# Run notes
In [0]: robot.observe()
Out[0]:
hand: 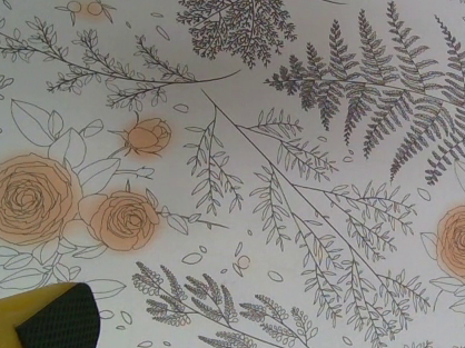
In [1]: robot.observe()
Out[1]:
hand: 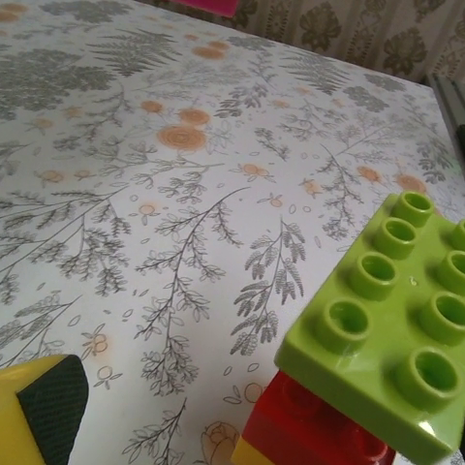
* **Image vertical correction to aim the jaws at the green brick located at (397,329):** Up
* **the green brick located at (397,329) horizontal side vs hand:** Right
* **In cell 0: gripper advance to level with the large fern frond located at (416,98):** 15.9 centimetres
